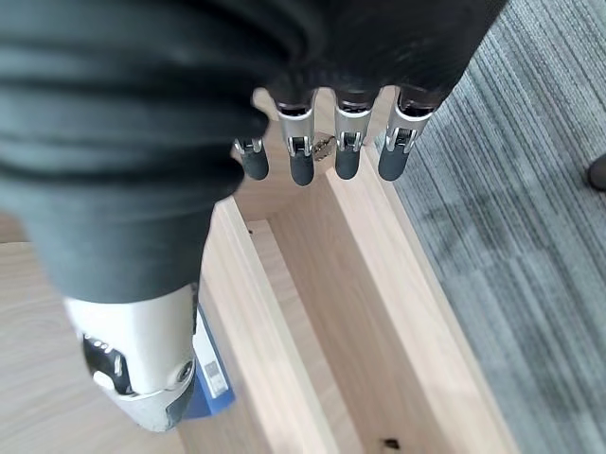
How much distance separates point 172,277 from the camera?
52 millimetres

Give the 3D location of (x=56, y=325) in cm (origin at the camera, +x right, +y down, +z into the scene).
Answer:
(-31.4, 11.4, 39.5)

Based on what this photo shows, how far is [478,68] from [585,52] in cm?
14.9

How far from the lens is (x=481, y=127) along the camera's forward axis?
542 millimetres

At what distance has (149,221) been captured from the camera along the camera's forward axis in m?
0.045

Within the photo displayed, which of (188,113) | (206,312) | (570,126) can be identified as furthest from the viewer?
(570,126)

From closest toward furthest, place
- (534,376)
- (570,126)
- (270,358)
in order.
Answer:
1. (270,358)
2. (570,126)
3. (534,376)

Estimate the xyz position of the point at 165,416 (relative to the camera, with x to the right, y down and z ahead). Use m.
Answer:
(-0.027, 0.039, 0.065)

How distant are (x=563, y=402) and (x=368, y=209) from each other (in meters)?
0.496

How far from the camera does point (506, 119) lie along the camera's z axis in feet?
1.697

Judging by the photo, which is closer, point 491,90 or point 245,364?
point 245,364

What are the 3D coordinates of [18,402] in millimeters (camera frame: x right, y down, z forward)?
(-322, 192, 343)

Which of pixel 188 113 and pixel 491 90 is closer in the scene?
pixel 188 113

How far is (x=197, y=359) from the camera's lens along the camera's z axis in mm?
349

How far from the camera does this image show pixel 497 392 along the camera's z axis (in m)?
0.586

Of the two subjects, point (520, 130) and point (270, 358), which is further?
point (520, 130)

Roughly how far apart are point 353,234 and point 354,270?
8.5 cm

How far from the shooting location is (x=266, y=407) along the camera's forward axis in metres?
0.332

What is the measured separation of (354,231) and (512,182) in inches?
11.66

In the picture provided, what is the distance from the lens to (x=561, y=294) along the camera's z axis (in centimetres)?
50.5

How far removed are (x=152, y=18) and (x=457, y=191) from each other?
653 millimetres

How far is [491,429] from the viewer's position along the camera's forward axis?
0.548 metres

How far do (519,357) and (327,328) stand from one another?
38.7 cm
